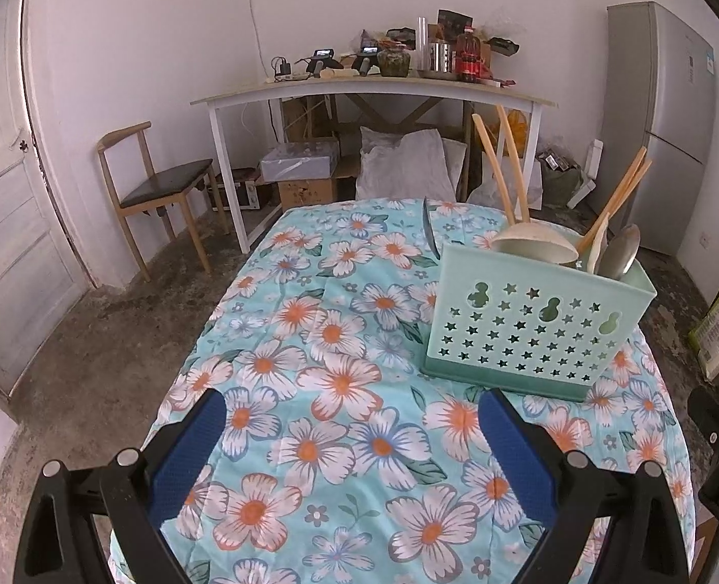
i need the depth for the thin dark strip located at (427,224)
about 447 mm

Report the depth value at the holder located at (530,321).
about 215 mm

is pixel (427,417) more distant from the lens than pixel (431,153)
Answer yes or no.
no

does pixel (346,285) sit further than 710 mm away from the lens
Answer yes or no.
no

